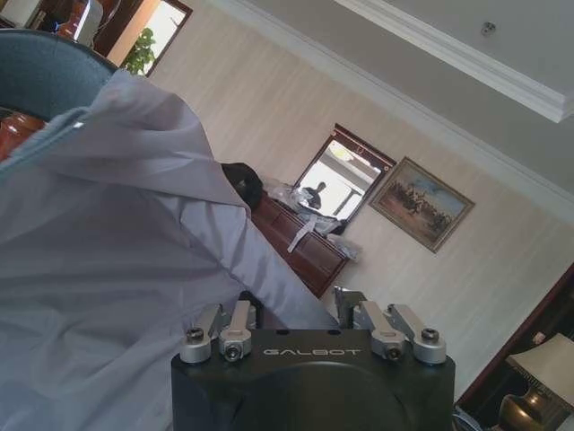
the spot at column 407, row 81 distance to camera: 129 in
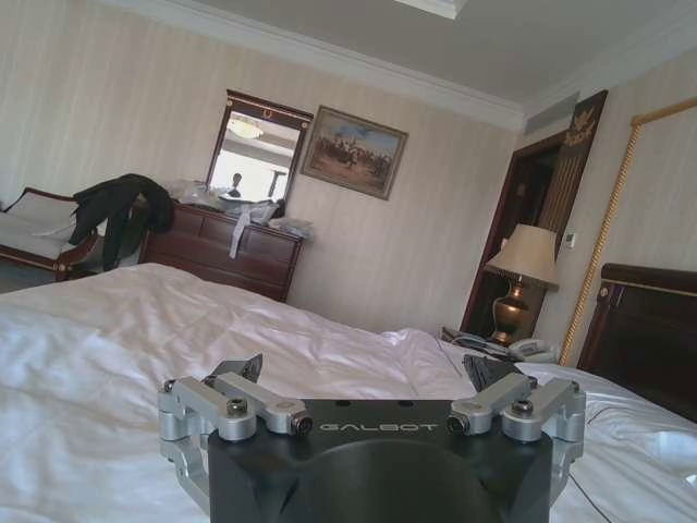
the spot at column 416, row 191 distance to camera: 150 in
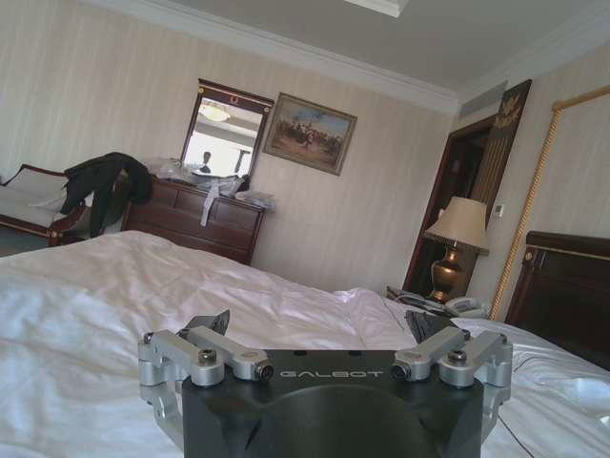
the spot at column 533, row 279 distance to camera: 78 in
